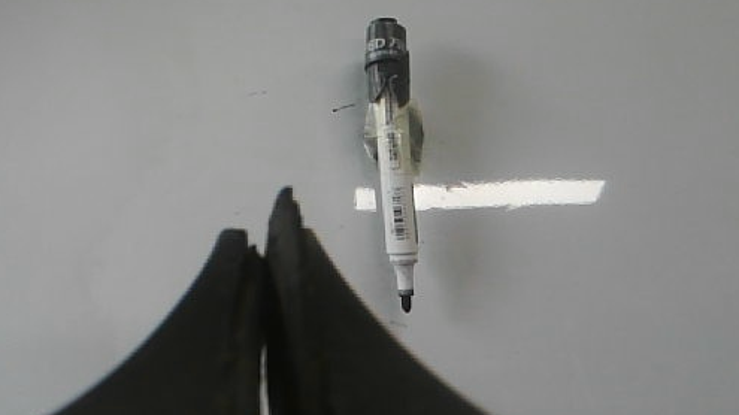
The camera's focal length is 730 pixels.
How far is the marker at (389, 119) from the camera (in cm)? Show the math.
Real size ≈ 12.8 cm
Edges: (384, 18), (398, 291)
Size in pixels = √((398 − 384)² + (291 − 18)²) = 273 px
Distance = focal length × real size / size in pixels = 730 × 12.8 / 273 = 34.2 cm
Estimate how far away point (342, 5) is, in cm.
38.3
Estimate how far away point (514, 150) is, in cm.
36.2
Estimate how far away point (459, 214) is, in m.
0.358
